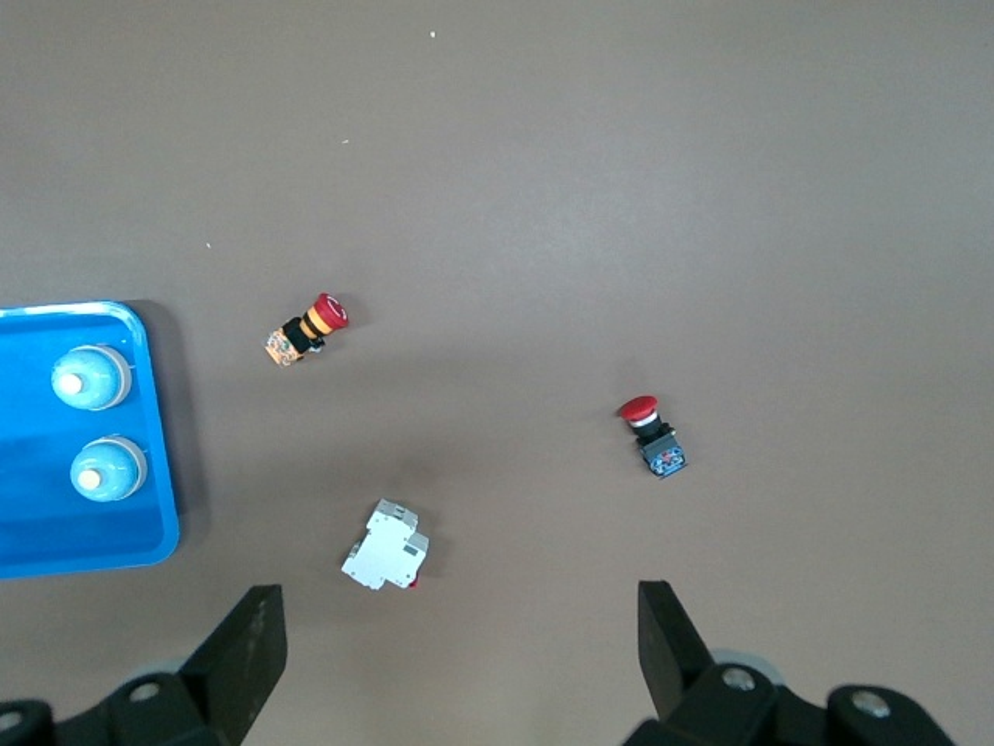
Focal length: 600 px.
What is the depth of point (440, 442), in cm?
61.6
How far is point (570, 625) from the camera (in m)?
0.650
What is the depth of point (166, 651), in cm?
64.4
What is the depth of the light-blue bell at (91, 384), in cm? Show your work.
Physical size ≈ 6.1 cm
Edges: (91, 345), (91, 409)
Size in pixels = 409 − 345 = 64 px
Depth = focal length × physical size ÷ size in pixels = 600 × 6.1 ÷ 64 = 57.2 cm
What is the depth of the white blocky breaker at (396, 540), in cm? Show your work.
Physical size ≈ 8.5 cm
Edges: (370, 588), (412, 512)
Size in pixels = √((412 − 370)² + (588 − 512)²) = 87 px
Depth = focal length × physical size ÷ size in pixels = 600 × 8.5 ÷ 87 = 58.6 cm
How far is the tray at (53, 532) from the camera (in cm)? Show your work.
Physical size ≈ 26.5 cm
Edges: (89, 302), (89, 569)
Size in pixels = 569 − 302 = 267 px
Depth = focal length × physical size ÷ size in pixels = 600 × 26.5 ÷ 267 = 59.6 cm
